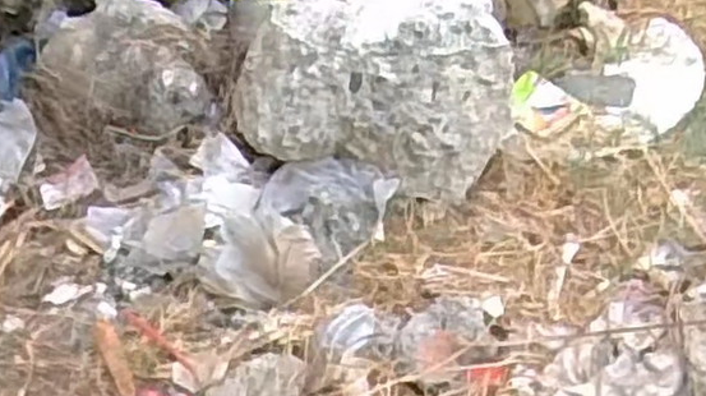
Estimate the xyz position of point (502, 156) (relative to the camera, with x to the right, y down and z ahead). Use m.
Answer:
(0.187, -0.052, 1.146)

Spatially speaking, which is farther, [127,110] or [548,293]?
[127,110]

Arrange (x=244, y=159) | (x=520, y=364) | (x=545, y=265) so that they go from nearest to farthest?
(x=520, y=364) → (x=545, y=265) → (x=244, y=159)

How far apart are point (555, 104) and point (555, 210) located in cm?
18.0

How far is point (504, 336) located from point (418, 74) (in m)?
0.300

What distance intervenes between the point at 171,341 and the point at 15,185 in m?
0.360

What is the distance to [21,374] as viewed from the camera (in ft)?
3.166

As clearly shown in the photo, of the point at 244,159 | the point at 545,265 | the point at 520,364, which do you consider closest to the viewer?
the point at 520,364

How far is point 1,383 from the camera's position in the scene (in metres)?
0.954

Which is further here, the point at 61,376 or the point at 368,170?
the point at 368,170

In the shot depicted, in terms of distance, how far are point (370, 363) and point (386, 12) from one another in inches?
15.52

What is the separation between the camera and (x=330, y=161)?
1.110m

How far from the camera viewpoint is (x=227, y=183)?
113.6cm

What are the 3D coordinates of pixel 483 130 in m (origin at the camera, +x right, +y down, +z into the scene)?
(0.153, -0.079, 1.076)

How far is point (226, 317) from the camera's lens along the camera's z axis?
1008mm

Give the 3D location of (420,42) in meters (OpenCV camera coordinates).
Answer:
(0.074, -0.170, 1.004)

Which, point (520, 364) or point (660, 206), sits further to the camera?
point (660, 206)

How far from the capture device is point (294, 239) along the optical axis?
1.030m

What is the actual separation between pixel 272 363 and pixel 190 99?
40.8cm

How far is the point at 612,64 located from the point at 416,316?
50.1 cm

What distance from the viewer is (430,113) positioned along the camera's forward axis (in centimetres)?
103.0

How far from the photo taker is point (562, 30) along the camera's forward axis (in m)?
1.269

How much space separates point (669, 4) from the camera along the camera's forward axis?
1323 mm
